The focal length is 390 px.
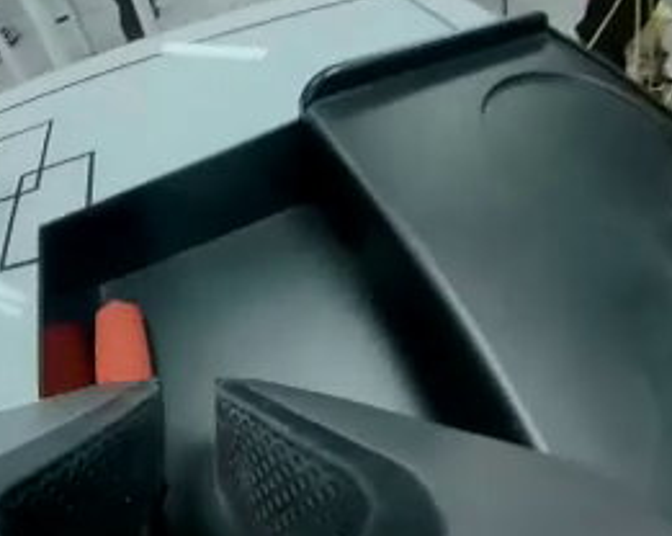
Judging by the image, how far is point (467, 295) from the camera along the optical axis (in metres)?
0.110

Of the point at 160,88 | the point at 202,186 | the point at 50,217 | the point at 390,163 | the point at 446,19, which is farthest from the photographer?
the point at 446,19

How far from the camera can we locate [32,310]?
0.174 metres

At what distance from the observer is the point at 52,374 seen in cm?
11.3

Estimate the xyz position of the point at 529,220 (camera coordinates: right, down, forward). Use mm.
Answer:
(58, -12, 121)

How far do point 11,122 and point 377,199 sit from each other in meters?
0.363

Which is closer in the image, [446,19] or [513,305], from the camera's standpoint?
[513,305]

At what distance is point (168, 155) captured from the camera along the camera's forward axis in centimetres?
23.6

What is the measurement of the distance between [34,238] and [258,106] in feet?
0.602

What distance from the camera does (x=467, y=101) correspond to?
0.147m

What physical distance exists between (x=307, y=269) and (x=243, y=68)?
204mm

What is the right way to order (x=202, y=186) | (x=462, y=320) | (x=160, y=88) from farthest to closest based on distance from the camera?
(x=160, y=88), (x=202, y=186), (x=462, y=320)

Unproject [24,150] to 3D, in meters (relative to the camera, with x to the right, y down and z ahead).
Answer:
(-0.253, -0.091, 0.241)

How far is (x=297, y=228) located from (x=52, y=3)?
3929 mm

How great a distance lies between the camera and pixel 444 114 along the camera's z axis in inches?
5.66

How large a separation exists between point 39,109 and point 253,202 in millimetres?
276

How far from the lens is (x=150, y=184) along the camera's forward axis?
0.472ft

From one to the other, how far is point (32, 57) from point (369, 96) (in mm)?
2965

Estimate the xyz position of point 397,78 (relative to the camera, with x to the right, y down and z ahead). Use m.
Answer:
(0.029, -0.075, 0.153)

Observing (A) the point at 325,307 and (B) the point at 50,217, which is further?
(B) the point at 50,217

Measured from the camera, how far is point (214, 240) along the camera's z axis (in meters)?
0.190

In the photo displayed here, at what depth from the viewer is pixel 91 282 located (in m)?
0.167
